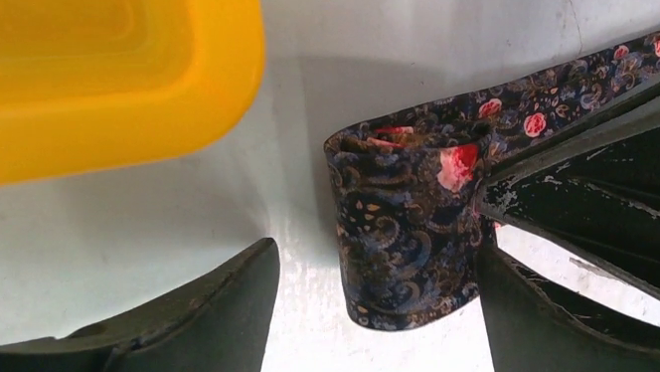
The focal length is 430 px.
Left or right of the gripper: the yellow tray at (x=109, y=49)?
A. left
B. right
A. left
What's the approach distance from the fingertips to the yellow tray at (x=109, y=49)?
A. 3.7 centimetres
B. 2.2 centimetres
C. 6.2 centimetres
B. 2.2 centimetres
